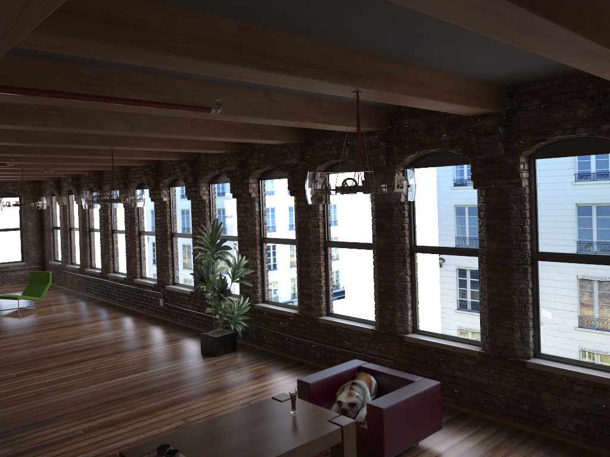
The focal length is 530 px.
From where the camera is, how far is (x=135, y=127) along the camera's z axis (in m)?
5.68

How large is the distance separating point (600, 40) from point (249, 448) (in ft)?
11.4

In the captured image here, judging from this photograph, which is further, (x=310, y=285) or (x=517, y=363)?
(x=310, y=285)

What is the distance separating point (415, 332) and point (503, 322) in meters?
1.26

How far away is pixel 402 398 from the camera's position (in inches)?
179

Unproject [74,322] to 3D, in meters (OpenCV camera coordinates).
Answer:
(-4.67, 2.39, 10.69)

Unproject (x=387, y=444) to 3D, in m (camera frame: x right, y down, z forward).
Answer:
(0.69, 2.00, 4.39)

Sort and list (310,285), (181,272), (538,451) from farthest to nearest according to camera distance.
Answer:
1. (181,272)
2. (310,285)
3. (538,451)

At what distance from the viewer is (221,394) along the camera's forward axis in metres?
6.41

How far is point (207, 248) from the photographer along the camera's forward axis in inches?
308

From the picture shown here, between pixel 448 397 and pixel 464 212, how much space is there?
205 cm

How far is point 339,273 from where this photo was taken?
7242 mm

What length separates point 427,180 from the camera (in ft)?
20.3

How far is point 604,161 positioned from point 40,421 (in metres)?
6.36

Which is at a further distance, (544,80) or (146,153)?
(146,153)

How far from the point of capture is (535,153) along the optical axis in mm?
5194

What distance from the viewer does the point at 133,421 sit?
571cm

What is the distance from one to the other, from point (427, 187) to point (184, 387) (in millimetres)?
3941

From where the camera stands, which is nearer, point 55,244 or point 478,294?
point 478,294

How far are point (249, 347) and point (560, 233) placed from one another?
202 inches

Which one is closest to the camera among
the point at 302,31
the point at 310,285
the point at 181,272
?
the point at 302,31

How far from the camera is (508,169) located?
5.20m

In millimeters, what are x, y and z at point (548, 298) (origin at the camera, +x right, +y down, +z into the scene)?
(2386, 923, 5163)
